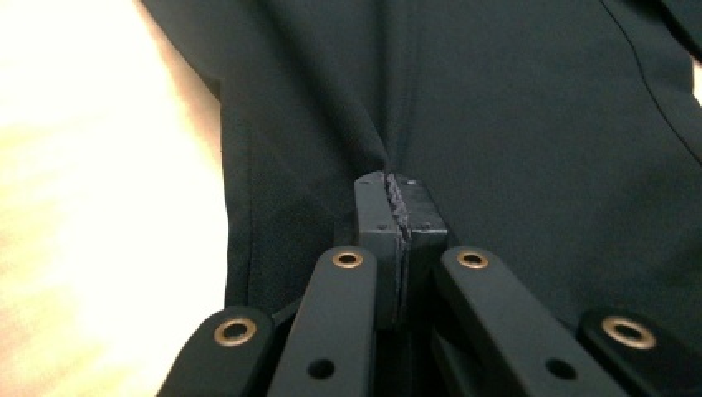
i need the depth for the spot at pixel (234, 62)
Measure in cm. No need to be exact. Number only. 13
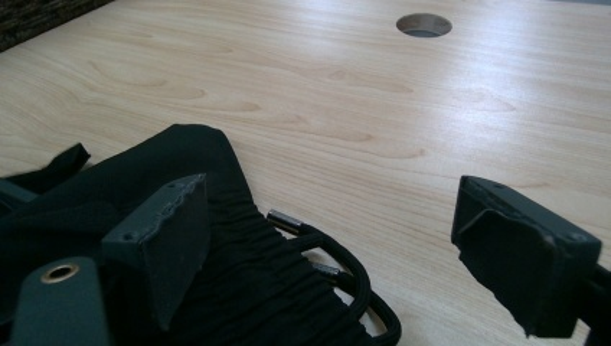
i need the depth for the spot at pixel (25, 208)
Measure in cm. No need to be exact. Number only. 14
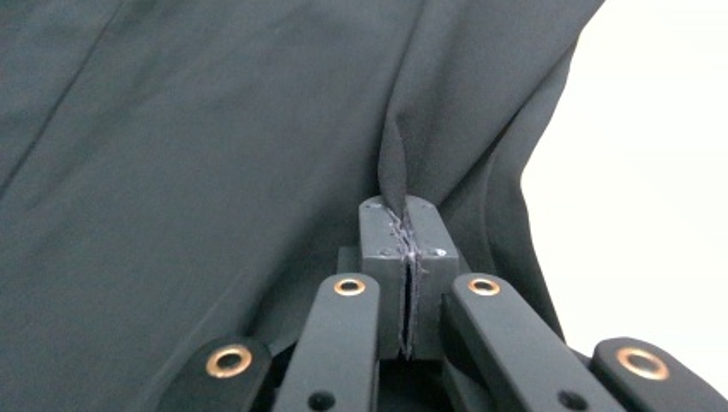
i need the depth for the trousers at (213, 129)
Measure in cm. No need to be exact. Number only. 16
